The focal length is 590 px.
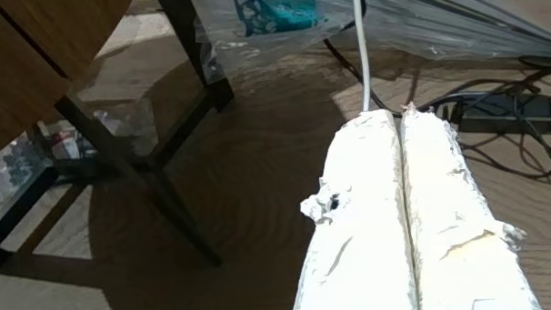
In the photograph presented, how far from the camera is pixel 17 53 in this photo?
11.32 inches

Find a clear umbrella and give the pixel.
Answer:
(398,7)

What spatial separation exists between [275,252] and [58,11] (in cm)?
47.8

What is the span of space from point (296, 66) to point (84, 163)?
1.006ft

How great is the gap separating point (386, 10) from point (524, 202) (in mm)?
289

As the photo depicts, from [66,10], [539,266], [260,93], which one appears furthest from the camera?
[260,93]

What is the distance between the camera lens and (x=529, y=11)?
0.795 metres

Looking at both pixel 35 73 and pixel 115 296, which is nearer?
pixel 35 73

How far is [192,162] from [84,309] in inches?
8.73

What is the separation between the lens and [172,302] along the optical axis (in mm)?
717

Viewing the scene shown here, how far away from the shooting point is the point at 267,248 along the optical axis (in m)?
0.727

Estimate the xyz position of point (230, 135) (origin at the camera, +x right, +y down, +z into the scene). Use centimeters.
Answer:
(-5.9, -2.5, 79.6)

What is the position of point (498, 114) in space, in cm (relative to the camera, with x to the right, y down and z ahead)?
(28.8, -5.3, 73.0)

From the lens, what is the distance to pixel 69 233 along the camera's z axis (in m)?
0.776

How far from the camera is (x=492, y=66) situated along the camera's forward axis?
762 mm

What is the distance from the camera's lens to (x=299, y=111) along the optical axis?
797mm

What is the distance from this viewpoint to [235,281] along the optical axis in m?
0.716

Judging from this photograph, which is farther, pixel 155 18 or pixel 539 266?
pixel 155 18
